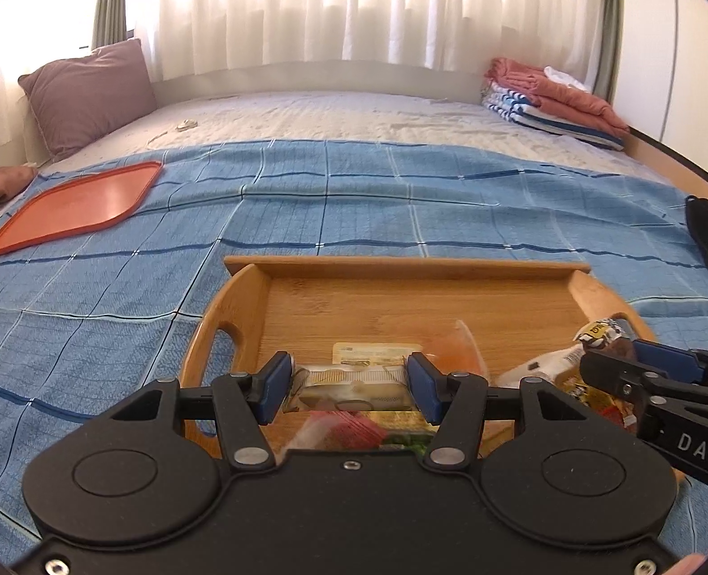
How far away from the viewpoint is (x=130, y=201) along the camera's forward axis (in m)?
0.418

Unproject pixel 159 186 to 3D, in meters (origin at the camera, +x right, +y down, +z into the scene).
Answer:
(-0.312, -0.160, 0.455)

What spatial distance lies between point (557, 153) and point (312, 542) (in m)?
1.023

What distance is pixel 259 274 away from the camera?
0.273 metres

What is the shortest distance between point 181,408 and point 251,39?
4.945 feet

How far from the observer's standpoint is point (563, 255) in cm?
35.6

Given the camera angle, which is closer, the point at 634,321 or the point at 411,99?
the point at 634,321

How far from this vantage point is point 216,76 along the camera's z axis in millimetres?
1164

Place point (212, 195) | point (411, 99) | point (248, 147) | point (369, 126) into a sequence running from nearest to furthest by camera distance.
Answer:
point (212, 195) → point (248, 147) → point (369, 126) → point (411, 99)

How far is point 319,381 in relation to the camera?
0.137m

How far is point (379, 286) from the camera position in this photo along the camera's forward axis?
0.284m

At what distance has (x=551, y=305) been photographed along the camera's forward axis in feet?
0.912

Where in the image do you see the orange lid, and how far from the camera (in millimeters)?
[80, 205], 415 millimeters

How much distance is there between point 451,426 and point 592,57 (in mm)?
1898

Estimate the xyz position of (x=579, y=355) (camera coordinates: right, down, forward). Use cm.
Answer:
(15.9, 4.9, 19.5)

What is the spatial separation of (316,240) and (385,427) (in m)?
0.226

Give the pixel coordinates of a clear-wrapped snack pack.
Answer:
(348, 385)

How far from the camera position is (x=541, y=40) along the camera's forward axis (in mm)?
1056

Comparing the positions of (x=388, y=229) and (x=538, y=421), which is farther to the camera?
(x=388, y=229)
